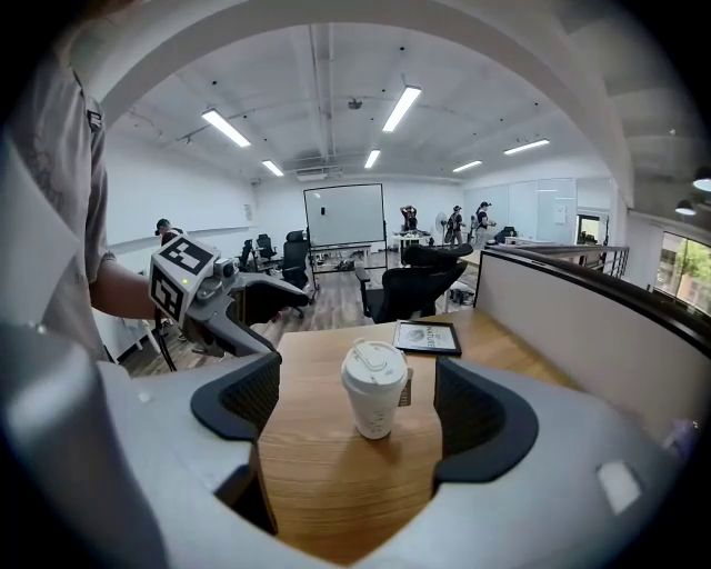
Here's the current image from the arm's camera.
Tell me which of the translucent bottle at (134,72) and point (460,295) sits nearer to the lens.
no translucent bottle in this image
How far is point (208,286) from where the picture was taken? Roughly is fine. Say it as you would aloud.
sixteen centimetres
